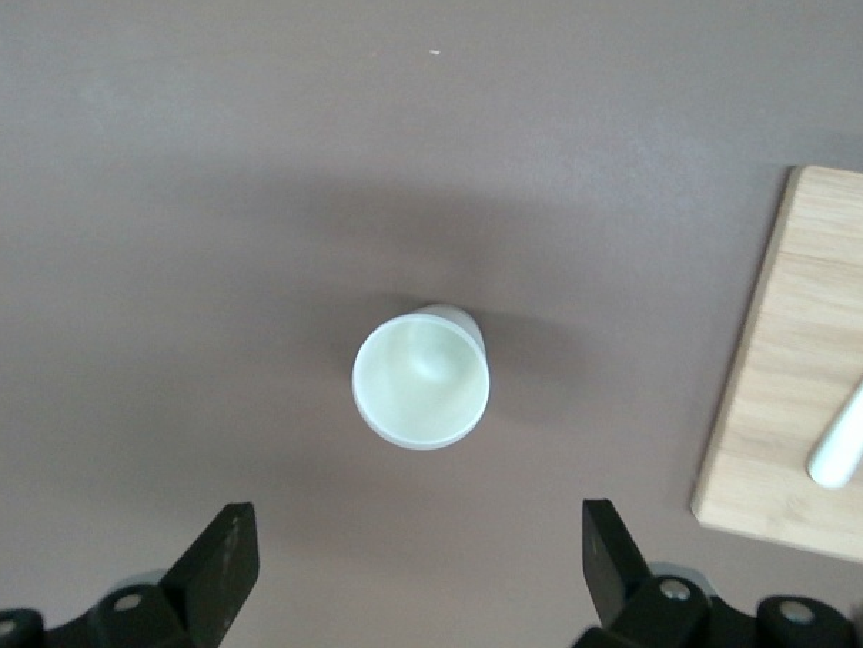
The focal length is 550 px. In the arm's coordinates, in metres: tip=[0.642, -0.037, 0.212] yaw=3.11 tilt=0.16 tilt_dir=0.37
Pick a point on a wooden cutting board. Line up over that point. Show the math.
Wooden cutting board: pixel (809, 377)
Going straight down, the gripper lands at: (484, 339)
Offset right in the image ≈ 0.202 m
Offset up in the image ≈ -0.017 m
Image right, in the arm's axes = (cos(yaw), sin(yaw)) = (cos(3.11), sin(3.11)) = (-1.000, 0.032)
Image up, in the arm's axes = (-sin(yaw), cos(yaw)) = (-0.032, -1.000)
Move = offset right × image right + offset up × image up = 0.202 × (-1.000, 0.032) + (-0.017) × (-0.032, -1.000) = (-0.201, 0.023) m
Goal = tip + move = (0.642, -0.037) + (-0.201, 0.023) = (0.441, -0.014) m
Length of the move = √((-0.201)² + 0.023²) = 0.202 m
Already lined up (within 0.02 m)? 0.202 ≥ 0.02, so no
